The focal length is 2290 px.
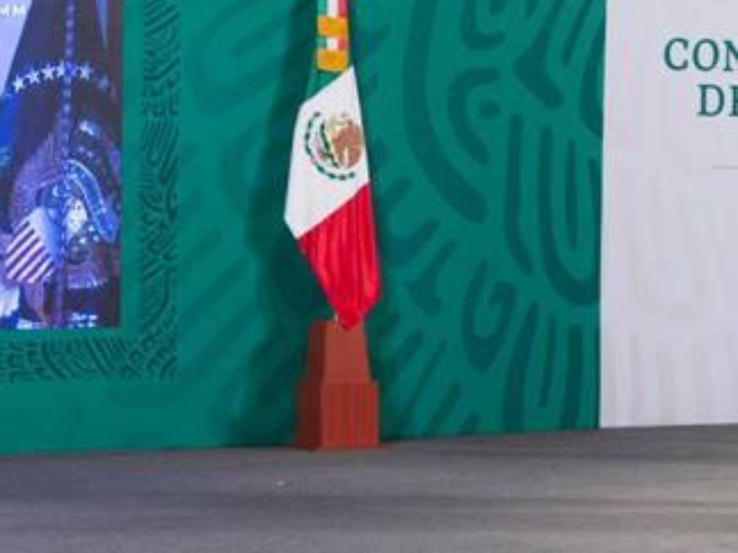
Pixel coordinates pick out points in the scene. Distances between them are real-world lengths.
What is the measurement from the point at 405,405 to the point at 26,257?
1.61 m

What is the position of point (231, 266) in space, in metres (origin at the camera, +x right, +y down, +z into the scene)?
(-0.52, -0.04, 8.61)

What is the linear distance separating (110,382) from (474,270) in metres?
1.52

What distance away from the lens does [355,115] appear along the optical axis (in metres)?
8.55

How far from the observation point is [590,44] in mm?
9133

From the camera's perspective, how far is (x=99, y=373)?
27.7ft

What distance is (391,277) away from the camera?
29.0ft

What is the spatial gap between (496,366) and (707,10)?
1.70 meters

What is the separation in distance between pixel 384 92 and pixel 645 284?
4.45 ft

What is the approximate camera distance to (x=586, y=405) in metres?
9.18

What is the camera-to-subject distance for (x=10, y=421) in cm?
831

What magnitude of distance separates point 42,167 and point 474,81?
1.77m

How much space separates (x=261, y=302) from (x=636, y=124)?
173 centimetres

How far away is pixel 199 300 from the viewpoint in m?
8.57

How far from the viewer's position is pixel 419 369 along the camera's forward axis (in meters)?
8.89

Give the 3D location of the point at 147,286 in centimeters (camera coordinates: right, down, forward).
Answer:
(-82, 4, 848)

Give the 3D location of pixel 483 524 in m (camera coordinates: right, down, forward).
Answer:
(0.32, 0.70, 6.48)

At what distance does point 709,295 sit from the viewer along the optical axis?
936 centimetres
